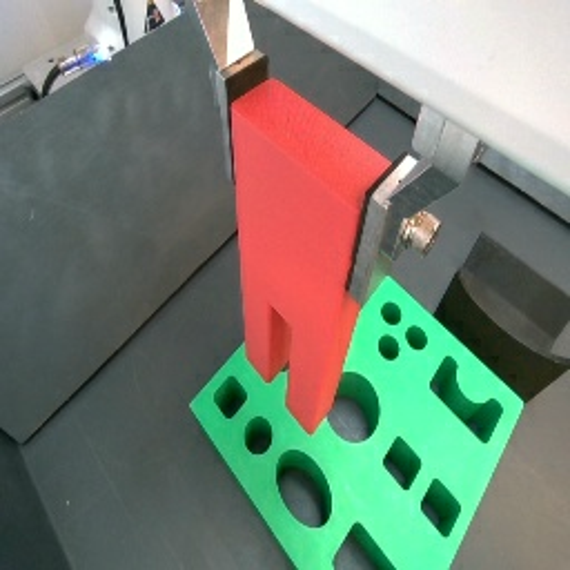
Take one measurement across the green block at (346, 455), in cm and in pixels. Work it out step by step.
True size ≈ 24.0 cm
Edge pixels: (260, 513), (482, 365)
Apparent size = √((482 − 260)² + (513 − 365)²) = 267 px
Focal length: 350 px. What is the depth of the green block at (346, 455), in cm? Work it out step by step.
Depth = focal length × true size ÷ apparent size = 350 × 24.0 ÷ 267 = 31.5 cm
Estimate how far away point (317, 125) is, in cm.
13.0
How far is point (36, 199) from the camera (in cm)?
34.8
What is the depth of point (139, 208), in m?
0.411
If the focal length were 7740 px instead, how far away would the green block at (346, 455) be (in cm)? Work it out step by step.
Depth = focal length × true size ÷ apparent size = 7740 × 24.0 ÷ 267 = 695.7 cm
